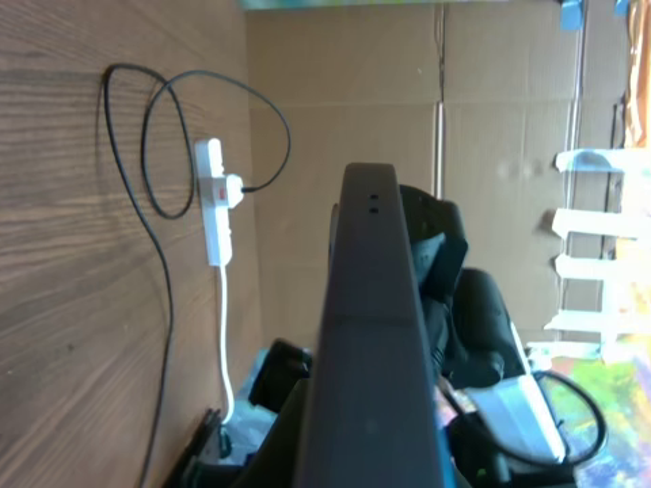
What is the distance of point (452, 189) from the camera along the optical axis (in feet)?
3.370

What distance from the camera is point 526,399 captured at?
0.354 m

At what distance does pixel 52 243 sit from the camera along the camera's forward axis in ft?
1.197

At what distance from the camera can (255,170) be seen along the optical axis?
41.43 inches

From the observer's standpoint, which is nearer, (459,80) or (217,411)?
(217,411)

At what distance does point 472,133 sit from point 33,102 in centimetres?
87.0

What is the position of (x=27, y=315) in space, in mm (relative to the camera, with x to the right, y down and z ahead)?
(-226, 54, 337)

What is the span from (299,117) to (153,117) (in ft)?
1.665

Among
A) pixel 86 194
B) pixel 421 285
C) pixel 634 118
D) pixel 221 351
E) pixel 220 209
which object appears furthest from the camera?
pixel 634 118

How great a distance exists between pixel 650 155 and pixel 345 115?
2.310 feet

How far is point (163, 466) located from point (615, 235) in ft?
3.453

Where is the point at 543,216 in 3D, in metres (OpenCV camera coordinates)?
(0.515, -0.066, 1.027)

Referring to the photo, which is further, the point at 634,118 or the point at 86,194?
the point at 634,118

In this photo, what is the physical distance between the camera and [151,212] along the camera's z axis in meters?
0.543

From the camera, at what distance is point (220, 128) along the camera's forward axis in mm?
810

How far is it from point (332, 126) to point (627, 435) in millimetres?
1112

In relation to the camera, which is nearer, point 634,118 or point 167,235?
point 167,235

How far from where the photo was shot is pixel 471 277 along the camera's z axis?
1.095ft

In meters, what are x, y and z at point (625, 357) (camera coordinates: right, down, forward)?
(0.762, 0.288, 1.089)

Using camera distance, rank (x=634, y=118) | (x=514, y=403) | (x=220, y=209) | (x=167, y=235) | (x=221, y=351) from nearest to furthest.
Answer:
(x=514, y=403)
(x=167, y=235)
(x=220, y=209)
(x=221, y=351)
(x=634, y=118)

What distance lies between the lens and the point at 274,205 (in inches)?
42.07

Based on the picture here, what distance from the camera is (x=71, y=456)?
15.11 inches

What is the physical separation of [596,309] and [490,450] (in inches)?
32.07
